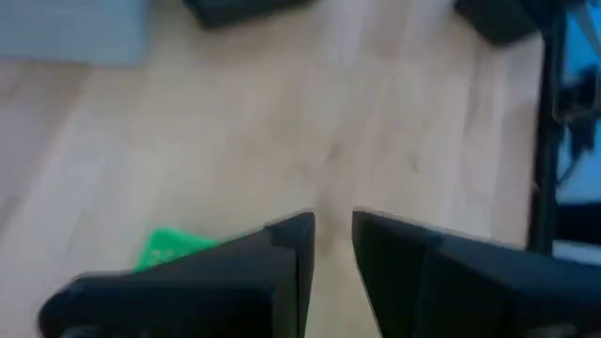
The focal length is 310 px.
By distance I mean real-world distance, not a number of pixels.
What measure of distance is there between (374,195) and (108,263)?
246mm

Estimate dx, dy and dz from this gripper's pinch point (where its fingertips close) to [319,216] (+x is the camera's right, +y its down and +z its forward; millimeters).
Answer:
(6, 23, 181)

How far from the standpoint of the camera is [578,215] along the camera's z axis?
1.091 ft

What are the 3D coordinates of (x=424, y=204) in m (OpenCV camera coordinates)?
(0.127, 0.033, 0.315)

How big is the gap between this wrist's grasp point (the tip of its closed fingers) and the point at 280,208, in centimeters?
17.9

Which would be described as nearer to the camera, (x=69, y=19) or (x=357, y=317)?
(x=69, y=19)

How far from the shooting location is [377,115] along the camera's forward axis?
1.058 ft

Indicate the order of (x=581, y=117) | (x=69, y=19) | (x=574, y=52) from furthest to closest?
(x=574, y=52) → (x=581, y=117) → (x=69, y=19)

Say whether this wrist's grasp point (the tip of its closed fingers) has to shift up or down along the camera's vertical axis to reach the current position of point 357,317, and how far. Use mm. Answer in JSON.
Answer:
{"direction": "down", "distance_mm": 115}

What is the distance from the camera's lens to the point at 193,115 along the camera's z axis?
0.286m

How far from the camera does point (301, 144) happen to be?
11.84 inches

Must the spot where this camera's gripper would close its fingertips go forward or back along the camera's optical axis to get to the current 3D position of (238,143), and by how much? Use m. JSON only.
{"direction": "forward", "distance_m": 0.180}

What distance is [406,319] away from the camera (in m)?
0.060

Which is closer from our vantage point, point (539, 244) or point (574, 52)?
point (539, 244)

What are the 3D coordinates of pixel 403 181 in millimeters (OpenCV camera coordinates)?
(104, 9, 315)

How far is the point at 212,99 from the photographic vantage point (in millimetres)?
292

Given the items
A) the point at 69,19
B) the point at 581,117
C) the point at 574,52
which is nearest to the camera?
the point at 69,19

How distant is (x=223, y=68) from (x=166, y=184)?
0.126 meters

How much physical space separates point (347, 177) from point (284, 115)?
89mm

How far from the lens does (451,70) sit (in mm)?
352

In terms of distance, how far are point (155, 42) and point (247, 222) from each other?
19.4 centimetres

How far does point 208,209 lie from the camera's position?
0.273 meters

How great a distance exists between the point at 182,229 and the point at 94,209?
7.5cm

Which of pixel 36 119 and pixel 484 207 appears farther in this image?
pixel 484 207

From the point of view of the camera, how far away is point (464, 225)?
1.046 ft

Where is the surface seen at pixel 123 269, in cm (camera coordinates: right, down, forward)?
(-15.0, 8.1, 25.2)

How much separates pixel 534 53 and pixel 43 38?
52.5cm
